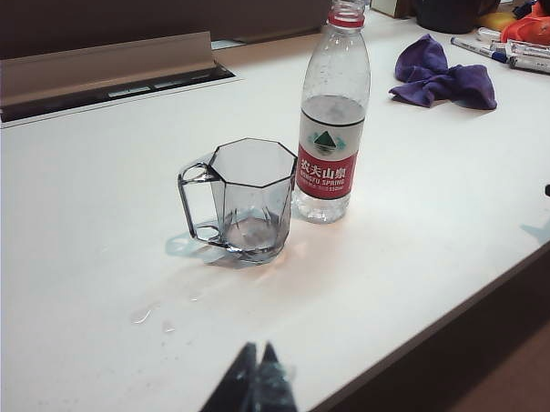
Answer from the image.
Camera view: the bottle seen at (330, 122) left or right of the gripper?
Confirmed: right.

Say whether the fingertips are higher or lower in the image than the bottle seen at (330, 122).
In the image, the fingertips appear lower than the bottle seen at (330, 122).

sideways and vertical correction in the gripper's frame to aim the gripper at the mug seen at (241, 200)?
The sideways and vertical offset from the gripper's axis to the mug seen at (241, 200) is 4.2 centimeters left and 9.7 centimeters down.

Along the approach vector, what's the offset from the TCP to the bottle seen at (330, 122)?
I'd say 30.5 centimeters.

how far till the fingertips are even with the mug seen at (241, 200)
Roughly 24.2 centimeters.

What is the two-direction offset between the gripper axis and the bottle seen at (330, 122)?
It's 3.5 centimeters right and 4.8 centimeters down in the gripper's frame.

